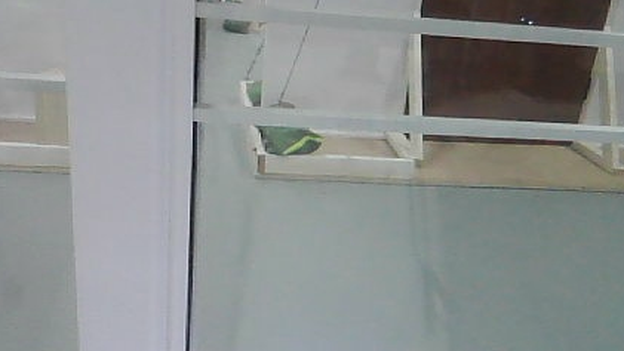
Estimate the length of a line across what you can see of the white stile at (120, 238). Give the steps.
True size ≈ 7.9 cm
Edge pixels: (73, 238), (188, 238)
Size in pixels = 188 - 73 = 115 px
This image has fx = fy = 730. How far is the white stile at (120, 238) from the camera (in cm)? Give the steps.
Depth = focal length * true size / size in pixels = 730 * 7.9 / 115 = 50.1 cm
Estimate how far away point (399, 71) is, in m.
0.500
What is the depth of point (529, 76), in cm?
51.2
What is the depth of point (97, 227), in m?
0.502
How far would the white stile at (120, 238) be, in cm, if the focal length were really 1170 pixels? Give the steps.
Depth = focal length * true size / size in pixels = 1170 * 7.9 / 115 = 80.4 cm
